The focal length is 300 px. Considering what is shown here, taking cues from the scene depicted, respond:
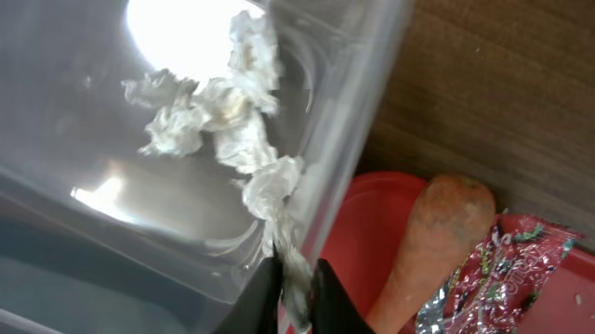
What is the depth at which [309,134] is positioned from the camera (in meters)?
0.208

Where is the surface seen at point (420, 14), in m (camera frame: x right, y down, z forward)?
(0.072, -0.091, 0.177)

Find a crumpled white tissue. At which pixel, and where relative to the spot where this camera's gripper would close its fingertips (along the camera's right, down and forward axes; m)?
(223,110), offset (-0.047, -0.070, 0.096)

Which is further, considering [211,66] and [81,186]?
[81,186]

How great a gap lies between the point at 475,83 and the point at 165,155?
0.676ft

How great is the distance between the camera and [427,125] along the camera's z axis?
0.187m

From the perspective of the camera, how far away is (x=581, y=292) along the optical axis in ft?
0.633

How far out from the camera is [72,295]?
23.2 cm

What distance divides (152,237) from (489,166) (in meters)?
0.239

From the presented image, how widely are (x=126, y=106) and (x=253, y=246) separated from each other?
0.131 m

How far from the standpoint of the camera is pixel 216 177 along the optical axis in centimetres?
20.9

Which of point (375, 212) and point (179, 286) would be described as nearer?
point (375, 212)

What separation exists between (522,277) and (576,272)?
4.5 centimetres

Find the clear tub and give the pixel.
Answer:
[75, 186]

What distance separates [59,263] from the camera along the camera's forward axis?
230 millimetres

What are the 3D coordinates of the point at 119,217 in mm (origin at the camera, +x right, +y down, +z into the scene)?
(-134, 37, 224)

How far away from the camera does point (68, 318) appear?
233 millimetres

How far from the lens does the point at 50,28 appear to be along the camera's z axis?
199mm

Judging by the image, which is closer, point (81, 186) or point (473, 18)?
point (473, 18)
